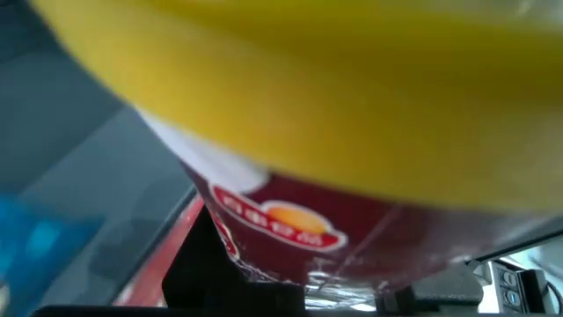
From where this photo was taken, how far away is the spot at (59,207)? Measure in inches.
10.0
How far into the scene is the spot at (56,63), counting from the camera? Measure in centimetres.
36.5
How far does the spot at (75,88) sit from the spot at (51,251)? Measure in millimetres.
213
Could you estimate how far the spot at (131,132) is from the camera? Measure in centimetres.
32.6
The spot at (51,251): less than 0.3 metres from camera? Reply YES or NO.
YES
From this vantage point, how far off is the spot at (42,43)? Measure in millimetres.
379
